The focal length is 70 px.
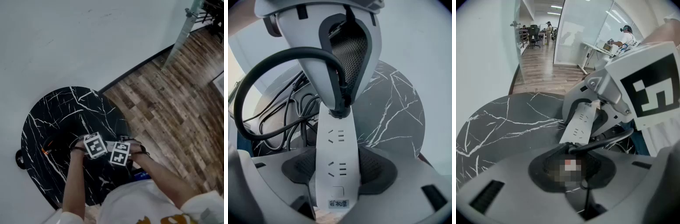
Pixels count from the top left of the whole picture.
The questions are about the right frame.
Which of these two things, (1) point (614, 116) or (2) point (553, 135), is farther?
(2) point (553, 135)

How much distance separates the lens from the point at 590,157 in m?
0.066

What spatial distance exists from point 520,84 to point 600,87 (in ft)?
5.198

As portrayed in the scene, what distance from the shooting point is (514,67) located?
1097mm

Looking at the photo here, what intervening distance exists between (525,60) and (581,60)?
5.997ft

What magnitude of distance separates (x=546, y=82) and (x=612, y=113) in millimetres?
1466

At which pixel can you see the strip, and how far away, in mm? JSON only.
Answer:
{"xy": [579, 124], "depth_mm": 154}

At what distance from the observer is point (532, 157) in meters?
0.054

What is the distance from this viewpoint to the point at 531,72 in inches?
54.38

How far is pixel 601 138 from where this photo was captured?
0.182 metres

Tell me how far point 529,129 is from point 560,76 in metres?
1.645

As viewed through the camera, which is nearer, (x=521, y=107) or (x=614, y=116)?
(x=614, y=116)

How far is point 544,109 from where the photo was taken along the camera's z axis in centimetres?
18.7

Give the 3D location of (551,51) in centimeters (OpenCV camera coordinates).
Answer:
(-69.4, -250.7, 215.5)

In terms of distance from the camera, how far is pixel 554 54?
156.4 centimetres

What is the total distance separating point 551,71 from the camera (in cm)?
154.3

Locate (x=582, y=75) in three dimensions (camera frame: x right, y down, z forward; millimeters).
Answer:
(436, -1055, 1759)

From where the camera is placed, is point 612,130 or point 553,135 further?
point 612,130
